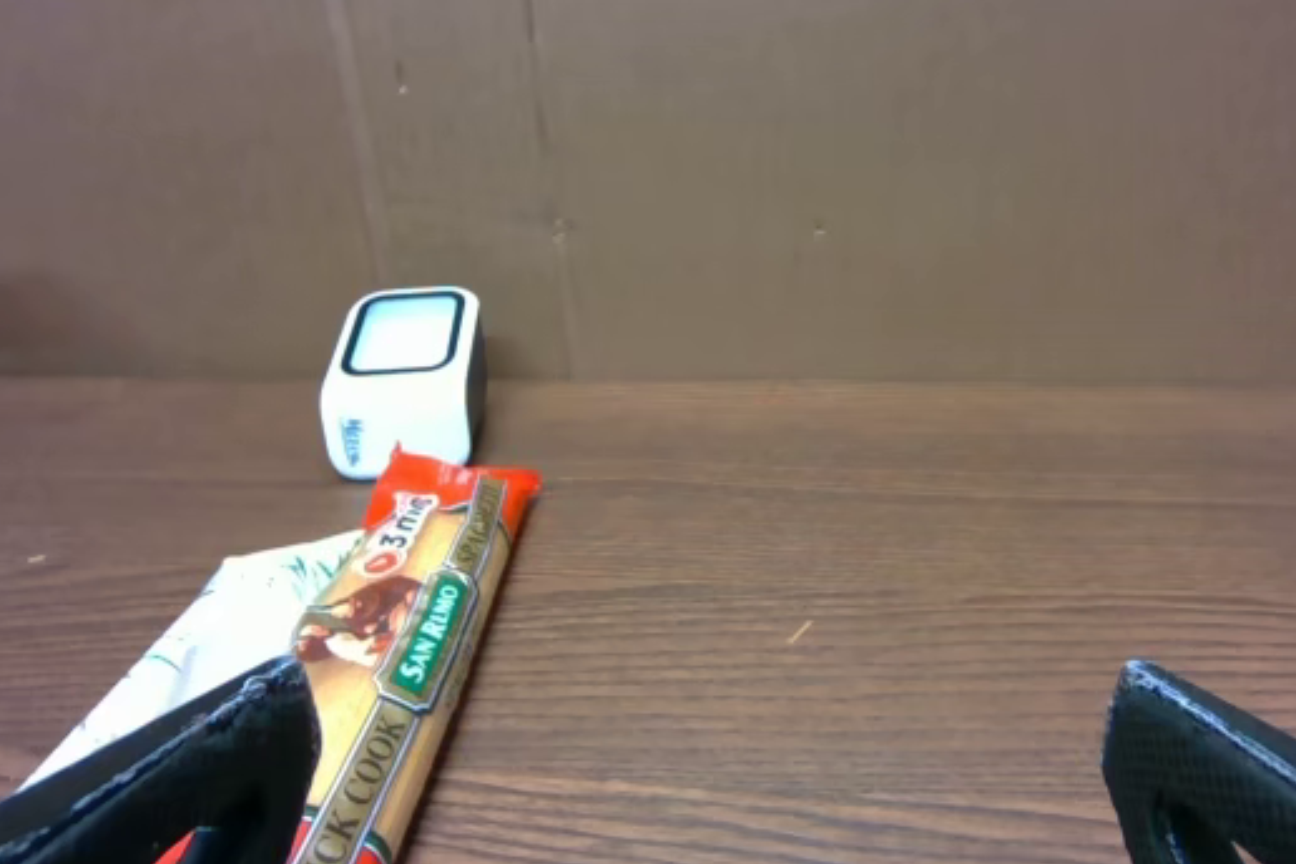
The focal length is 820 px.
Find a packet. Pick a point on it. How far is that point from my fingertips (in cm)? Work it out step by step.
Where the fingertips would meet: pixel (704, 710), depth ≈ 9.5 cm
Packet: pixel (393, 624), depth ≈ 33.4 cm
Ahead = object depth - fingertip depth = 33.4 - 9.5 = 23.9 cm
Right of the fingertips ≈ -12.9 cm
Down from the fingertips ≈ 5.3 cm
Distance = √(ahead² + right² + down²) = √(23.9² + (-12.9)² + 5.3²) = 27.7 cm
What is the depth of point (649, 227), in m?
0.609
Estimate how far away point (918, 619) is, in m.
0.388
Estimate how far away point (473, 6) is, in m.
0.552
